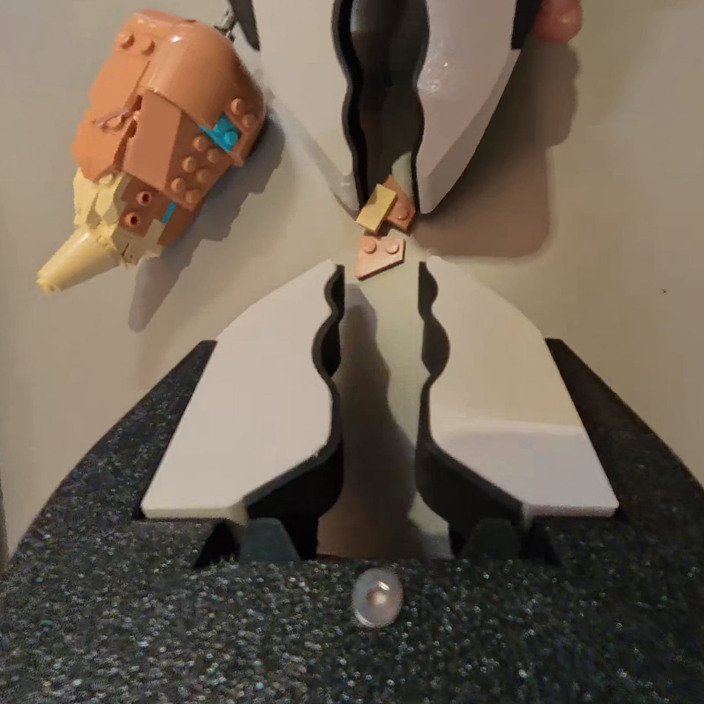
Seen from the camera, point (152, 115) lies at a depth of 0.129 m.
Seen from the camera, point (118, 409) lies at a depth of 0.174 m.
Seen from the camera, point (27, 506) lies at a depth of 0.180 m.
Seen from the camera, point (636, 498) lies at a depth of 0.064 m.
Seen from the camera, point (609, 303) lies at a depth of 0.135 m.
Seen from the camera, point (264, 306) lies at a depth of 0.105 m.
